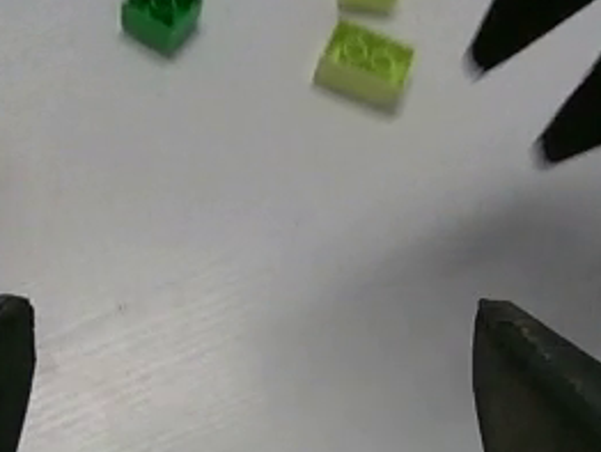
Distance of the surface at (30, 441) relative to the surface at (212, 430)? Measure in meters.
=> 0.078 m
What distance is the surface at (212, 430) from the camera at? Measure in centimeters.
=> 40.2 cm
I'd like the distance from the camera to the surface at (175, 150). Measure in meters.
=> 0.461 m
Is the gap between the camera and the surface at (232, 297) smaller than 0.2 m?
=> No
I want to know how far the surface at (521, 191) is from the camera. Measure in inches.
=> 19.6 in
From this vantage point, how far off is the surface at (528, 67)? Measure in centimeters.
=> 53.9 cm
